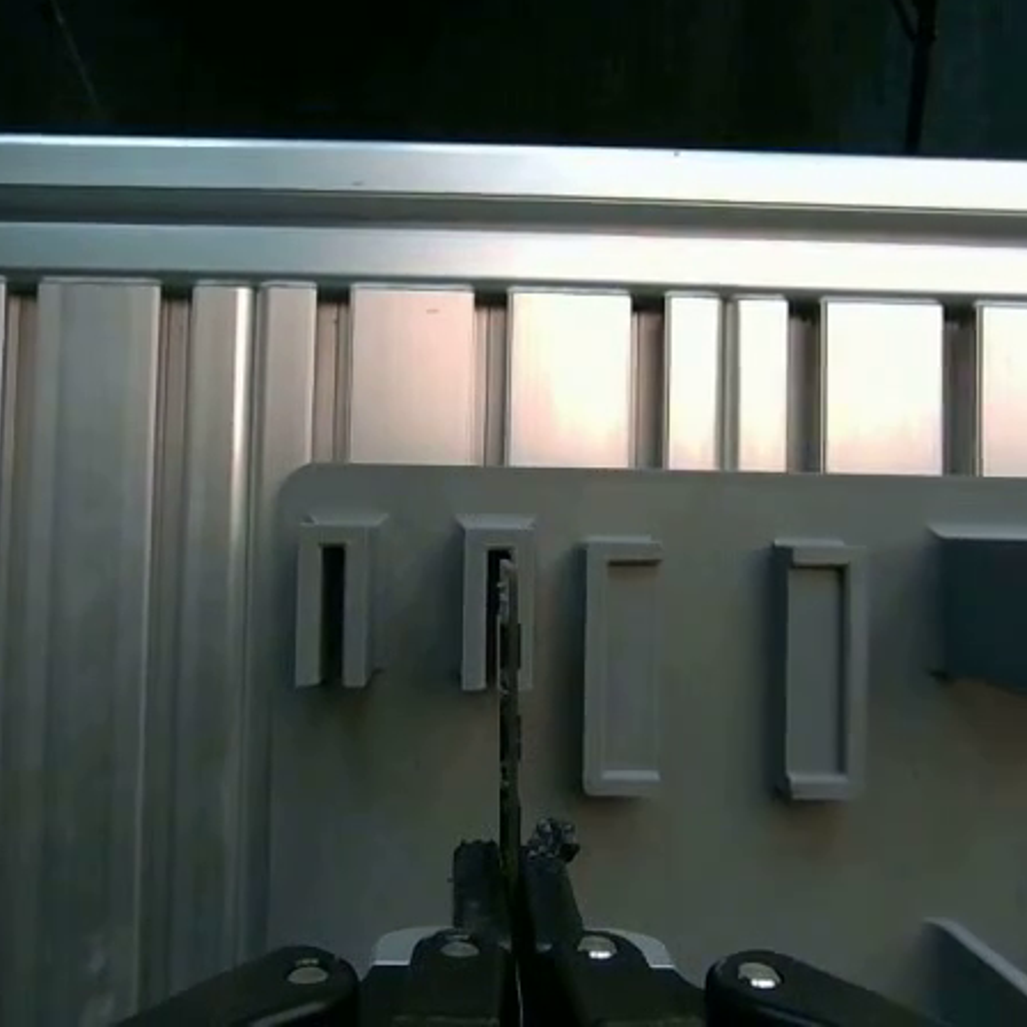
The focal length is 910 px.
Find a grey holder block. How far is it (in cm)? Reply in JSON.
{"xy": [819, 615], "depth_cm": 21.0}
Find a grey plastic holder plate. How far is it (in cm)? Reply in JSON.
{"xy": [982, 810], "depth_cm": 21.7}
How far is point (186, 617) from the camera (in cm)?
22.4
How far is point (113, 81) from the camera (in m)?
1.025
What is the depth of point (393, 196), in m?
0.227
